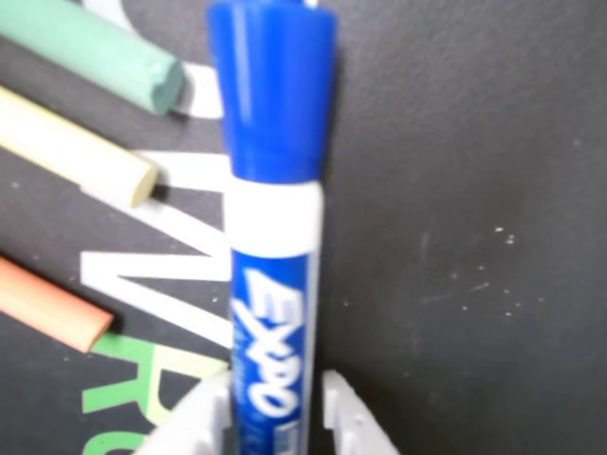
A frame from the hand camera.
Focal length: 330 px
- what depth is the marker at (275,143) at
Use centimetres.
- 5 centimetres.
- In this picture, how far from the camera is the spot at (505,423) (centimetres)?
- Its depth is about 9 centimetres.
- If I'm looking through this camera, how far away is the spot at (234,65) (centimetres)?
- The depth is 4 centimetres.
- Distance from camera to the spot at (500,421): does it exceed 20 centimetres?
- Nope
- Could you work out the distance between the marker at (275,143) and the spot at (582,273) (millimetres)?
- I get 71 millimetres.
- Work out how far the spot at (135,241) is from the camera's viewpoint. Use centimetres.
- Close to 7 centimetres.
